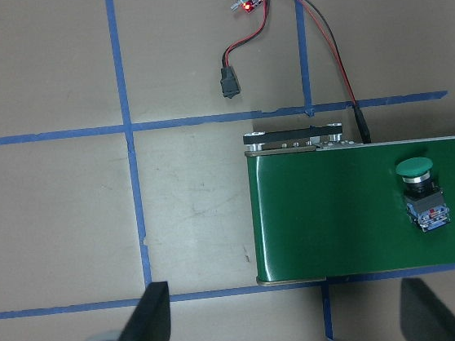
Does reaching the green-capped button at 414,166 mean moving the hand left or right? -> Right
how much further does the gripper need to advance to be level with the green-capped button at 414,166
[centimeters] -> 27cm
